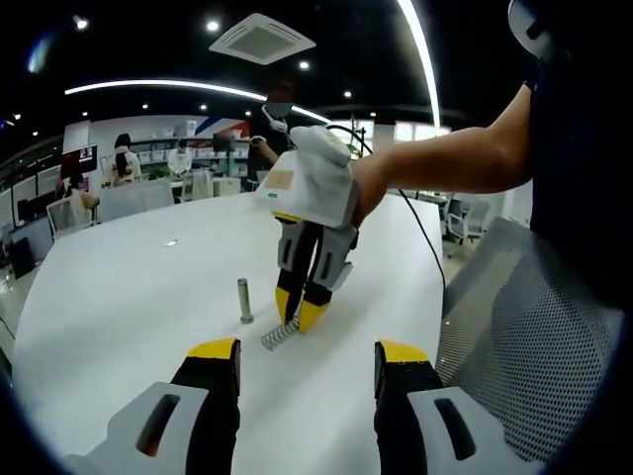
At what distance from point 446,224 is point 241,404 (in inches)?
144.17

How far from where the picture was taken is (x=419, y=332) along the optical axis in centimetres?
22.7

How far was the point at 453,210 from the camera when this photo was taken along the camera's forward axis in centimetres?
295.0

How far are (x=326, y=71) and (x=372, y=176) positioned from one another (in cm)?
410.1

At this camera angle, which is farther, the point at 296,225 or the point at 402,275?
the point at 402,275

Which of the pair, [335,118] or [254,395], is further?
[335,118]

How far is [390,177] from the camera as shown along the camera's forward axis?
0.209m

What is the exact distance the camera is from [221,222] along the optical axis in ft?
2.124

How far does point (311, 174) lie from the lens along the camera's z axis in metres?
0.138

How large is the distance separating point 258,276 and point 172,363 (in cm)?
20.8

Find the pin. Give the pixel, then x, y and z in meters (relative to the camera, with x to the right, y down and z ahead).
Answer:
[244, 300], at (-0.077, 0.063, 0.223)

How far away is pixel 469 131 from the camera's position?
195 mm

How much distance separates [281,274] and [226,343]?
0.139m

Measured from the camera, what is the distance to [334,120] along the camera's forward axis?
16.088ft

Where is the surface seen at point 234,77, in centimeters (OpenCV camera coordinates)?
(-153.5, -329.5, 292.1)

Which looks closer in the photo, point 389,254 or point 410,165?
point 410,165

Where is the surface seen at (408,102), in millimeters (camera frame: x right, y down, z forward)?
(2059, -3048, 3356)

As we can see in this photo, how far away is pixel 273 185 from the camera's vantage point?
0.149 metres

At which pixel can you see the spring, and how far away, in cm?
[278,335], 21.5 cm
